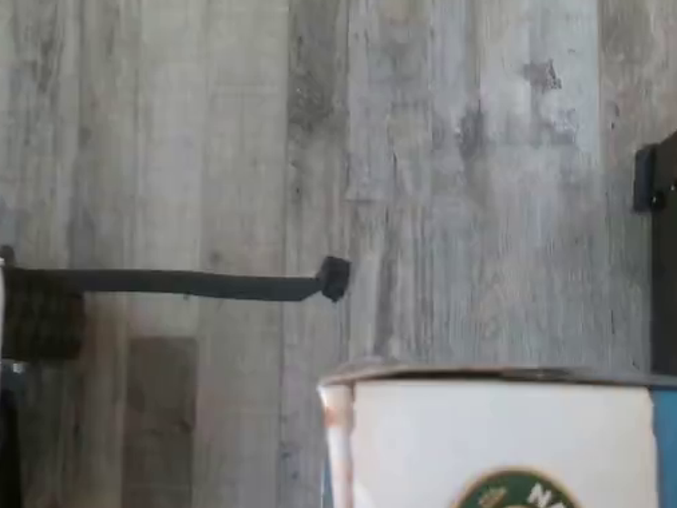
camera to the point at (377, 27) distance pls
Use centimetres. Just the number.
66
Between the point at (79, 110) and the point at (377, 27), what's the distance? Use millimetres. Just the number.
251
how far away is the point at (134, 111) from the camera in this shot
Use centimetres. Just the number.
66
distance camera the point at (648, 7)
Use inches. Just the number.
26
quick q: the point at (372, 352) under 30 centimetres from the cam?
No.
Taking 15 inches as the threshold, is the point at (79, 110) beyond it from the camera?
Yes.
